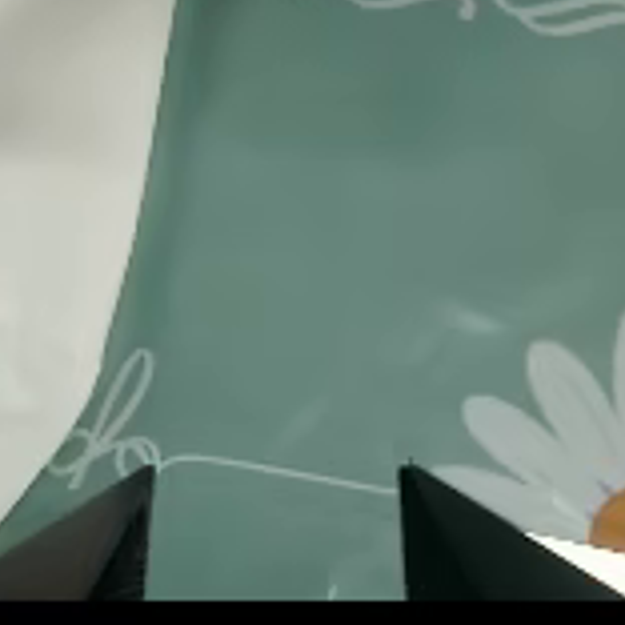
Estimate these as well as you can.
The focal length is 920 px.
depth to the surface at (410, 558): 19 cm
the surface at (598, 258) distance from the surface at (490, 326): 3 cm
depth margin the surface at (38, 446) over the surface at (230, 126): 3 cm
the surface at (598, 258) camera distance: 20 cm
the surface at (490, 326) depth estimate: 21 cm
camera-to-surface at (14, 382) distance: 23 cm
